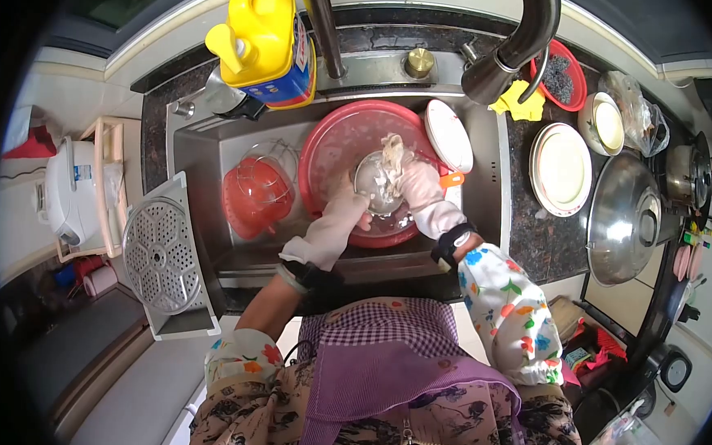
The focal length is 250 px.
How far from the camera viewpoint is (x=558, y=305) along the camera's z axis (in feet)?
3.68

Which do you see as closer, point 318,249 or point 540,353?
point 540,353

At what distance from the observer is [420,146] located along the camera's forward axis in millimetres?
529

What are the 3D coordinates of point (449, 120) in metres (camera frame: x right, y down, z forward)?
(0.221, -0.251, 0.539)

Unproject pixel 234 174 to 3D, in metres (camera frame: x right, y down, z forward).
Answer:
(-0.329, -0.130, 0.607)

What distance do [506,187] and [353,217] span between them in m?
0.31

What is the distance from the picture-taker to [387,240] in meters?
0.55

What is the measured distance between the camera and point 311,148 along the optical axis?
0.53 metres

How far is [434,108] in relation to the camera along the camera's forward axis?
519 mm

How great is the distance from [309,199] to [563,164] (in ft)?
1.79

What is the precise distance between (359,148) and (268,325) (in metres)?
0.40

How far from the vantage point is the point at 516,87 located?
362 mm

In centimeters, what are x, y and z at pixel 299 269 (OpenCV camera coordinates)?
(-8.1, 6.7, 34.8)

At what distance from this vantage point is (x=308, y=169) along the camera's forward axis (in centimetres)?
54.5

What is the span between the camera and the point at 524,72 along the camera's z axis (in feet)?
1.21

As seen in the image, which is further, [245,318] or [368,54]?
[368,54]

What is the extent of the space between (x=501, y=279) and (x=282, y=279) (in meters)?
0.31

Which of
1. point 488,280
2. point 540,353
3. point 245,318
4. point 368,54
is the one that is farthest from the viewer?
point 368,54

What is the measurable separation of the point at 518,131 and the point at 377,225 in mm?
373

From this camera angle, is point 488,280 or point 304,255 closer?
point 488,280

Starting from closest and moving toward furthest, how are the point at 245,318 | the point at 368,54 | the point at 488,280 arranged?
the point at 488,280, the point at 245,318, the point at 368,54

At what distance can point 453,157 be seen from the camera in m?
0.54

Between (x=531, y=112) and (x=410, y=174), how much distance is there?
0.980 feet
